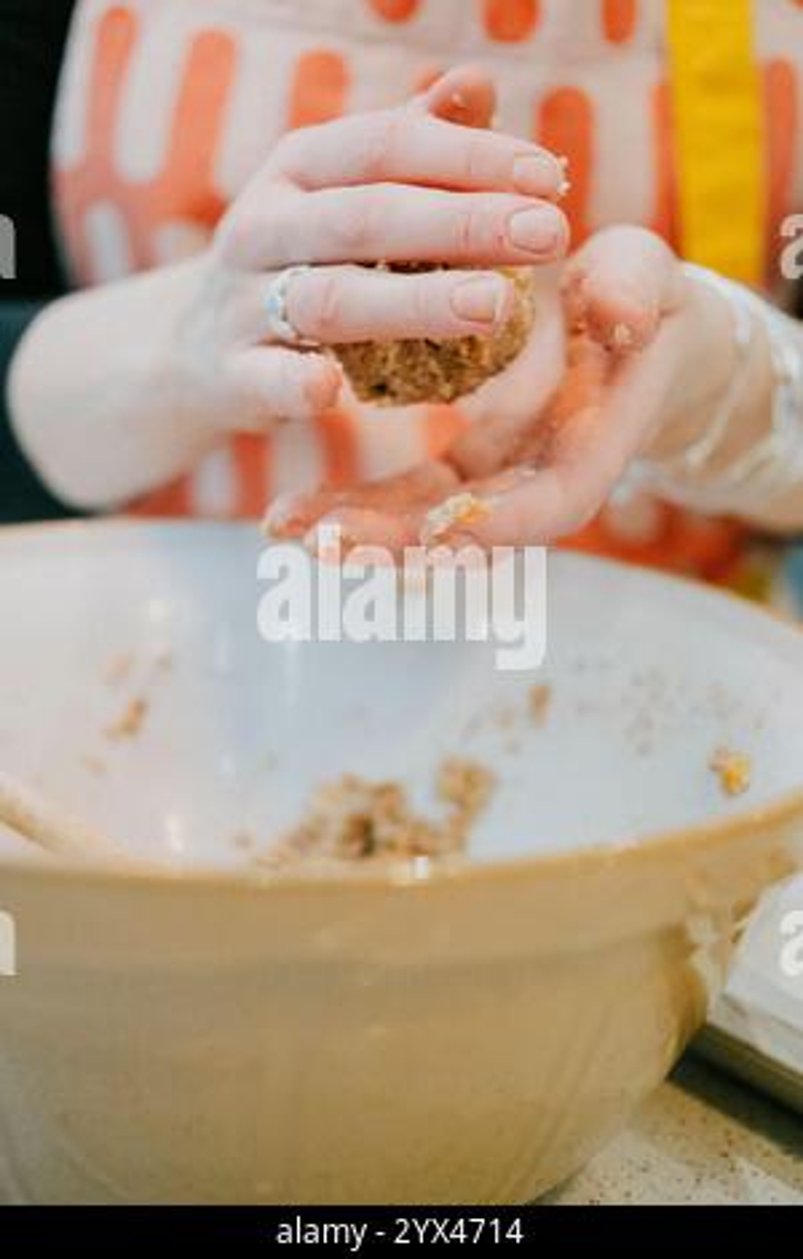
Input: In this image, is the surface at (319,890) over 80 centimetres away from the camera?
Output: nope
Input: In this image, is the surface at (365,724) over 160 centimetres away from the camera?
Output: nope
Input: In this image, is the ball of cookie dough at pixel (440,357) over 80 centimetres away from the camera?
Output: nope
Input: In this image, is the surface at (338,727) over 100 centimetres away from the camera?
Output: nope
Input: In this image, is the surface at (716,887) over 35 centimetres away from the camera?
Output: yep
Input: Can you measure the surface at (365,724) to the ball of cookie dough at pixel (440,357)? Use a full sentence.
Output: Between the surface at (365,724) and the ball of cookie dough at pixel (440,357), the distance is 0.168 metres.
